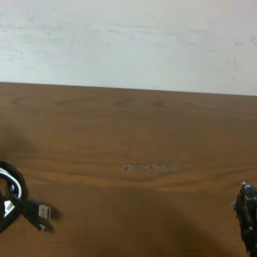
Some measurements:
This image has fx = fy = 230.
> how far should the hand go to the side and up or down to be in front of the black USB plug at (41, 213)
8.2 cm to the left, 11.9 cm down
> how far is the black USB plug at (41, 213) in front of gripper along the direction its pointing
About 11.8 cm
